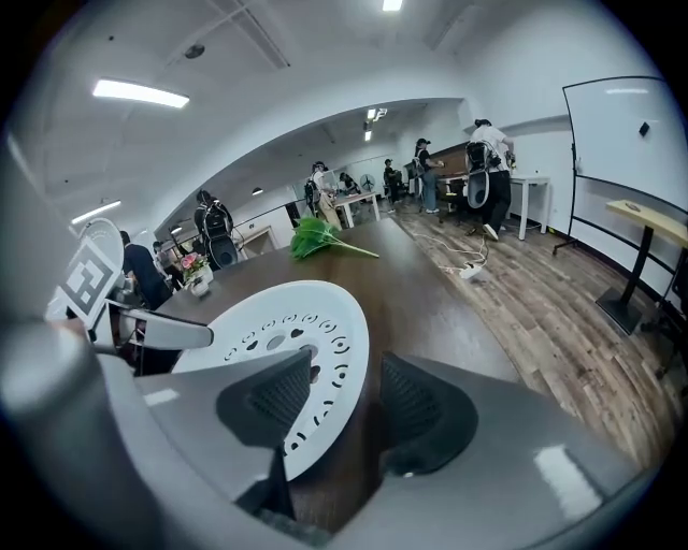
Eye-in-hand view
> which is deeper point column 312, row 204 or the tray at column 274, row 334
point column 312, row 204
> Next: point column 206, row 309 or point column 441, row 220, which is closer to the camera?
point column 206, row 309
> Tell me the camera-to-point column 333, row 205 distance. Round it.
around 269 cm
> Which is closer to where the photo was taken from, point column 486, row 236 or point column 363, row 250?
point column 363, row 250
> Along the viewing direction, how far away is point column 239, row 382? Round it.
around 5 cm
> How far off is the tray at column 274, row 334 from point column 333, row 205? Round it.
around 282 cm
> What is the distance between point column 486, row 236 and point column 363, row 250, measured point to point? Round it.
around 225 cm
